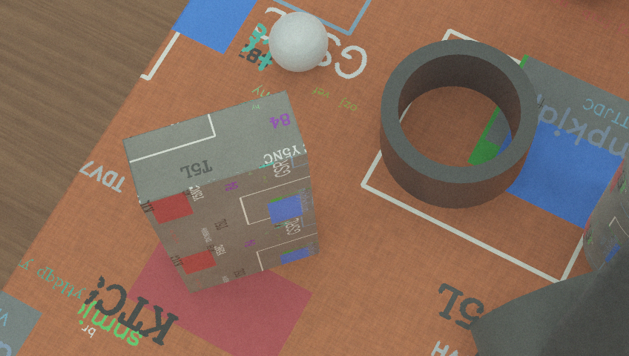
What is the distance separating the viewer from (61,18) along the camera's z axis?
1857 millimetres

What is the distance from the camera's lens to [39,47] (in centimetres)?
184.0

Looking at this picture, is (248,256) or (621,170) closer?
(621,170)

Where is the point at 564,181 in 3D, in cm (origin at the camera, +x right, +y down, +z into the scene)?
(16.2, 0.2, 74.2)

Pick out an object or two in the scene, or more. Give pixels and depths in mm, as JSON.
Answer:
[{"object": "box", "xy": [228, 190], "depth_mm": 582}, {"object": "ball", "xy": [298, 41], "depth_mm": 743}]

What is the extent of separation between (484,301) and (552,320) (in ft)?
0.513

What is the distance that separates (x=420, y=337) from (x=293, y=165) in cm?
18.7

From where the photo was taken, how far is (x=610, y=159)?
29.37 inches

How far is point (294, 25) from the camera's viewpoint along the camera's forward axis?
745 mm

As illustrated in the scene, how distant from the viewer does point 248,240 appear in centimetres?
66.5

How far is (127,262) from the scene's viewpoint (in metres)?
0.735

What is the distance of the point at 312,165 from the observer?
75.3 cm

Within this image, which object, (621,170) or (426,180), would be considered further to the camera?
(426,180)

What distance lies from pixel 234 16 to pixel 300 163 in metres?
0.244

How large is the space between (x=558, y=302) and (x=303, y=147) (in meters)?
0.146

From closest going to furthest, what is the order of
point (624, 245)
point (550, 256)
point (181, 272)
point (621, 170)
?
point (624, 245)
point (621, 170)
point (181, 272)
point (550, 256)

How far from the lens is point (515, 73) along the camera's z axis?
0.717 meters

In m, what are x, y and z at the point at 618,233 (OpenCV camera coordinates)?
(0.170, 0.031, 0.643)
